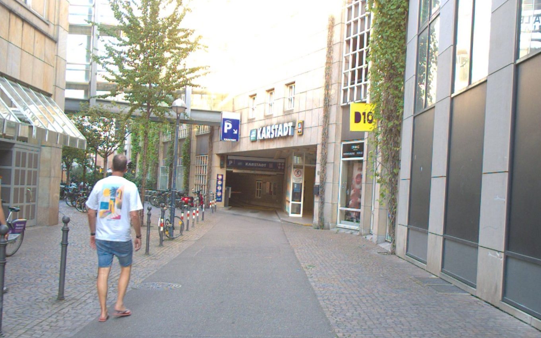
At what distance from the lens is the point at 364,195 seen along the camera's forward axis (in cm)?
2204

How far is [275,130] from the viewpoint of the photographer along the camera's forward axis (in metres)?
30.3

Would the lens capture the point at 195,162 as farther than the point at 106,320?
Yes

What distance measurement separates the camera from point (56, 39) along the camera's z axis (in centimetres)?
1969

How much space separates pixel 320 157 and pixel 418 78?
1009 centimetres

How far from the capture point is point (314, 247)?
55.6ft

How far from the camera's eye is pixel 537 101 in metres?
7.79

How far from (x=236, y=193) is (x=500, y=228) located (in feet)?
123

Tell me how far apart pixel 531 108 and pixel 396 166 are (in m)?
8.22

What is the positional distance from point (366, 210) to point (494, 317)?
14.3 metres

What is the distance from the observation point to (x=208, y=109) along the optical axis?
36239 millimetres

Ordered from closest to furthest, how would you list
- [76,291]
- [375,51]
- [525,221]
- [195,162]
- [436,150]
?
1. [525,221]
2. [76,291]
3. [436,150]
4. [375,51]
5. [195,162]

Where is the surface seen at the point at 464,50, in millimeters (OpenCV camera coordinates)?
(3325, -1937, 11073)

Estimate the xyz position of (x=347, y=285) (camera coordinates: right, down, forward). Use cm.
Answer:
(123, 178, 1023)

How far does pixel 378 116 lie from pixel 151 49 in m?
10.3

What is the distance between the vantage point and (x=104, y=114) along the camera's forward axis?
31.2m

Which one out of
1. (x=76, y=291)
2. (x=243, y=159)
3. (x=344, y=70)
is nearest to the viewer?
(x=76, y=291)

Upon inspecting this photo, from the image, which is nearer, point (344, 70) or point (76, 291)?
point (76, 291)

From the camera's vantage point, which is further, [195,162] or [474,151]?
[195,162]

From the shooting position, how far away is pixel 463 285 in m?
10.2

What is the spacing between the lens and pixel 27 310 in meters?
7.59

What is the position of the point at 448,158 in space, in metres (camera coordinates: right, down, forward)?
(3.17, -0.18, 11.45)

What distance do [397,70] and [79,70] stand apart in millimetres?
25097
